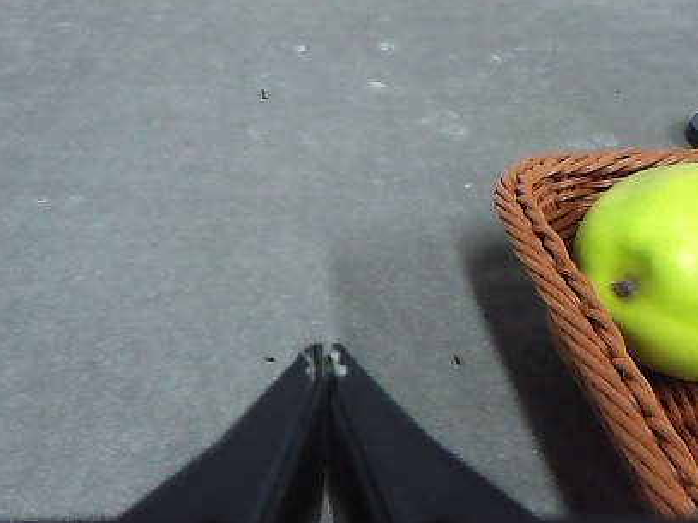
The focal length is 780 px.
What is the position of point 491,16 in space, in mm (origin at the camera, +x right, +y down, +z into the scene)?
(119, -206, 647)

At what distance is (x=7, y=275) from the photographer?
1.121 ft

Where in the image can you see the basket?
[570, 297]

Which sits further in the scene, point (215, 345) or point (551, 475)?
point (215, 345)

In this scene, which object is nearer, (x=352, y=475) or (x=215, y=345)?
(x=352, y=475)

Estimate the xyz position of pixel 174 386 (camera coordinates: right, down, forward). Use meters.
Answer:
(-0.065, 0.047, 0.293)

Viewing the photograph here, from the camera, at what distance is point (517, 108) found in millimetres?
502

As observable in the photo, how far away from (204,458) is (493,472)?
19.3 centimetres

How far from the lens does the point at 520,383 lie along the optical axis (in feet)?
0.995

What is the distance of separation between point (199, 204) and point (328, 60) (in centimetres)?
20.7

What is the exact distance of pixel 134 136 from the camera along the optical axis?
452 millimetres

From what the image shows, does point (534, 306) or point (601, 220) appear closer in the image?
point (601, 220)

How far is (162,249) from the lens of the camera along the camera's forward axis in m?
0.362

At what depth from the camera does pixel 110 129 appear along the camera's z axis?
17.97 inches

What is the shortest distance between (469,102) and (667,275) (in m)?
0.285

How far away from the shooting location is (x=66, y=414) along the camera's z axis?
28.0cm

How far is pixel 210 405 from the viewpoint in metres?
0.287

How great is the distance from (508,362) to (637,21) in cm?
44.8
